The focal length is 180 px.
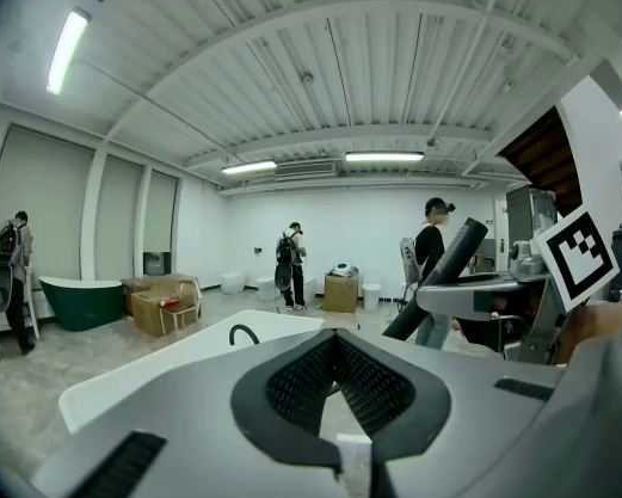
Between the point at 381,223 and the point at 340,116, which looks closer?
the point at 340,116

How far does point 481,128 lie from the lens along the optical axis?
5.282 feet

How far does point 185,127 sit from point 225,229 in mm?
2986

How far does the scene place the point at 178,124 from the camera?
2.119m

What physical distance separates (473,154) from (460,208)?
4.096 ft

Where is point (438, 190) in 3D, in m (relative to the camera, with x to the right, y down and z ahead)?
(2.758, -1.262, 3.214)

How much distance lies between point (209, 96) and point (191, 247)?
10.661 ft

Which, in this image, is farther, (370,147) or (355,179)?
(355,179)

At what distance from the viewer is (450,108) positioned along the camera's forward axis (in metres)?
1.469

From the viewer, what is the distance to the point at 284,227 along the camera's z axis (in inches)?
170.06

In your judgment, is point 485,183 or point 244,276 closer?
point 485,183

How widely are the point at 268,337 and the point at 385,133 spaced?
2.816 m

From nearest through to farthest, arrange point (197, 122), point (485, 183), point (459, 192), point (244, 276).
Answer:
point (197, 122)
point (485, 183)
point (459, 192)
point (244, 276)

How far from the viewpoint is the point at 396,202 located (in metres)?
3.511

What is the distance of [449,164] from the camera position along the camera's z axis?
9.007 feet

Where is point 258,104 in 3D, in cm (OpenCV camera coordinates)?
(-71.8, -182.7, 188.8)

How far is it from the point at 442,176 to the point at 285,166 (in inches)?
129.67

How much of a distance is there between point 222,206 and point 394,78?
4.796m

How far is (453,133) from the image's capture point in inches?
69.86

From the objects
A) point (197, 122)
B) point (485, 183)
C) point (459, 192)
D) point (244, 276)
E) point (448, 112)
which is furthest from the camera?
point (244, 276)

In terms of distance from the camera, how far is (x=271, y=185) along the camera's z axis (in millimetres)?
3914

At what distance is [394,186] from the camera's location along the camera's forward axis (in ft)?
11.383

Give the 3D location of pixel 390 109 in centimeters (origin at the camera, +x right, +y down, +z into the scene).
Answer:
(98.8, -179.4, 178.4)
